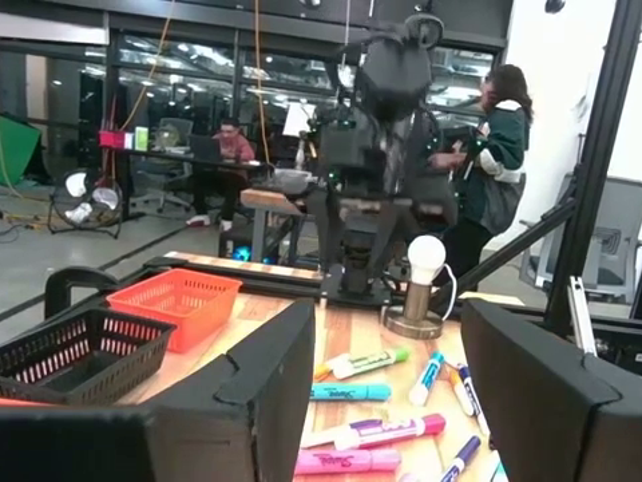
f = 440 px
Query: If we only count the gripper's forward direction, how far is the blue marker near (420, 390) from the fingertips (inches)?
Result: 12.6
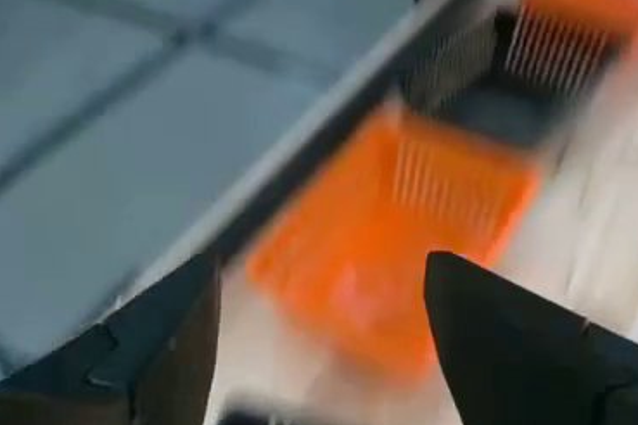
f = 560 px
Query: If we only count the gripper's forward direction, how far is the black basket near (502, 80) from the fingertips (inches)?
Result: 15.0
